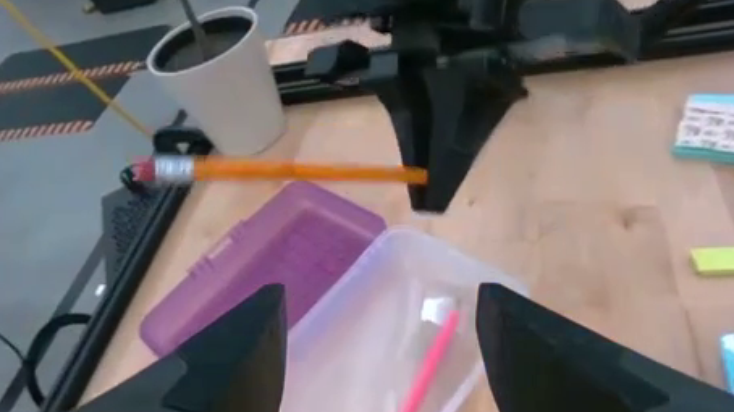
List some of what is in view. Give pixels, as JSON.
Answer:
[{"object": "orange pencil", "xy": [285, 172]}]

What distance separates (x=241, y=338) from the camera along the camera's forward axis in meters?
0.078

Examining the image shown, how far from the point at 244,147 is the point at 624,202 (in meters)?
0.412

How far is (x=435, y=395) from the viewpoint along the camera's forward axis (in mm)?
379

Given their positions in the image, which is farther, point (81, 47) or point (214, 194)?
point (81, 47)

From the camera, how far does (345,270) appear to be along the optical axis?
46.1 centimetres

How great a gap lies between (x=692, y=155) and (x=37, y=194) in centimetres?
262.8

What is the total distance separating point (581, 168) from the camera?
491 millimetres

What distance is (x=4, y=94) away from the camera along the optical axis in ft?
10.705

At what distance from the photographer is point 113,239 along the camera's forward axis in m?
1.038

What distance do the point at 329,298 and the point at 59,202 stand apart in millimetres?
2295

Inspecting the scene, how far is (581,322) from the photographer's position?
15.39 inches

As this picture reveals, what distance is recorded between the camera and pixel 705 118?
48.0 centimetres

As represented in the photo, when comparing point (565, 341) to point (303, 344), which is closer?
point (565, 341)

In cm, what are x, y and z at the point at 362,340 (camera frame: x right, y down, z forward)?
(-0.4, 10.9, 42.2)

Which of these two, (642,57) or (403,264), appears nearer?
(403,264)

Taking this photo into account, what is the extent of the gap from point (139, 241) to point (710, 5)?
25.75 inches

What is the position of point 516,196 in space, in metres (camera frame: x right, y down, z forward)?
(0.136, -0.009, 0.488)
